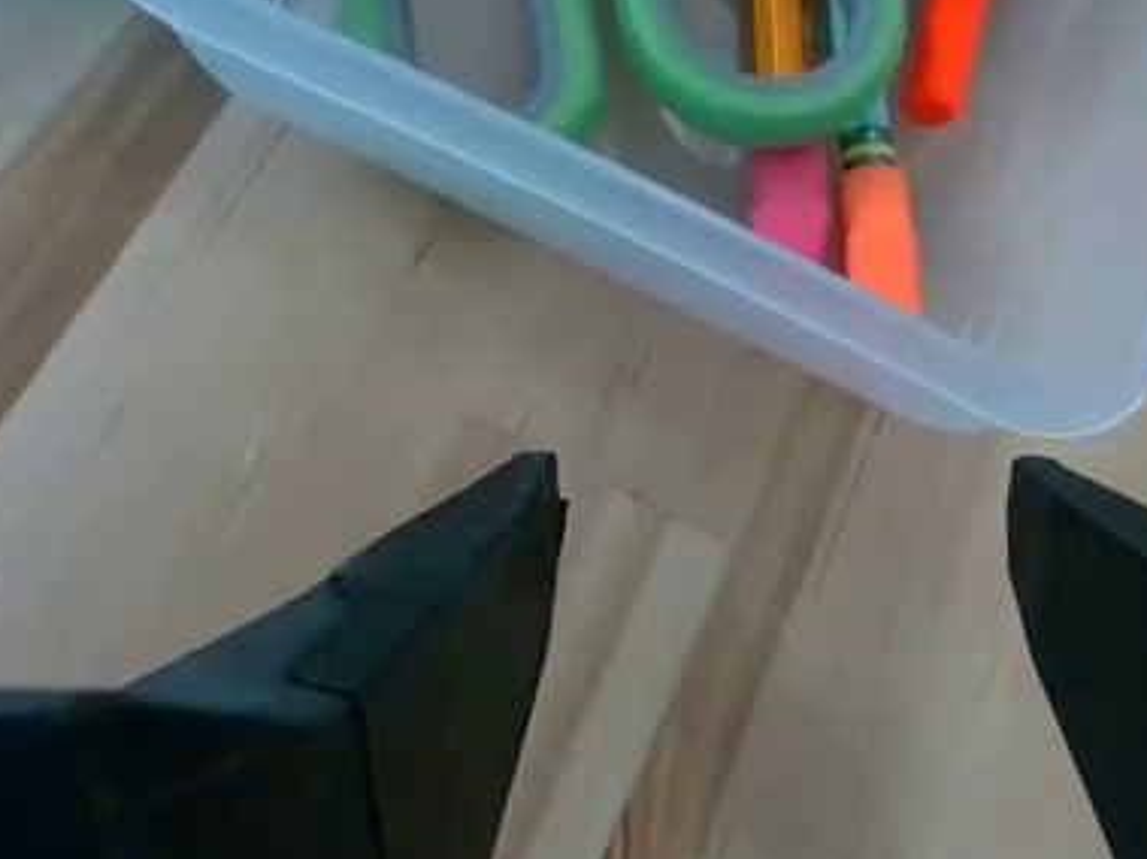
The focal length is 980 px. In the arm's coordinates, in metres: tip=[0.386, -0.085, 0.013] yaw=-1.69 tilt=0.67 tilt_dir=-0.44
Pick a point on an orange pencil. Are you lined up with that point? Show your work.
Orange pencil: pixel (779, 7)
Spot straight below the gripper: (743, 527)
Offset right in the image ~ 0.003 m
Offset up in the image ~ 0.072 m
Image right, in the arm's axes = (cos(yaw), sin(yaw)) = (cos(-1.69), sin(-1.69)) = (-0.119, -0.993)
Image up, in the arm's axes = (-sin(yaw), cos(yaw)) = (0.993, -0.119)
Move = offset right * image right + offset up * image up = 0.003 * (-0.119, -0.993) + 0.072 * (0.993, -0.119) = (0.071, -0.012) m
Goal = tip + move = (0.386, -0.085) + (0.071, -0.012) = (0.457, -0.097) m
Distance to move = sqrt(0.071**2 + (-0.012)**2) = 0.072 m
Lined up (within 0.02 m)? 0.072 >= 0.02, so no
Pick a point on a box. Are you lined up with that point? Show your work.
Box: pixel (1009, 400)
Spot straight below the gripper: (743, 527)
Offset right in the image ~ 0.023 m
Offset up in the image ~ 0.011 m
Image right, in the arm's axes = (cos(yaw), sin(yaw)) = (cos(-1.69), sin(-1.69)) = (-0.119, -0.993)
Image up, in the arm's axes = (-sin(yaw), cos(yaw)) = (0.993, -0.119)
Move = offset right * image right + offset up * image up = 0.023 * (-0.119, -0.993) + 0.011 * (0.993, -0.119) = (0.008, -0.024) m
Goal = tip + move = (0.386, -0.085) + (0.008, -0.024) = (0.394, -0.109) m
Distance to move = sqrt(0.008**2 + (-0.024)**2) = 0.025 m
Lined up (within 0.02 m)? 0.025 >= 0.02, so no
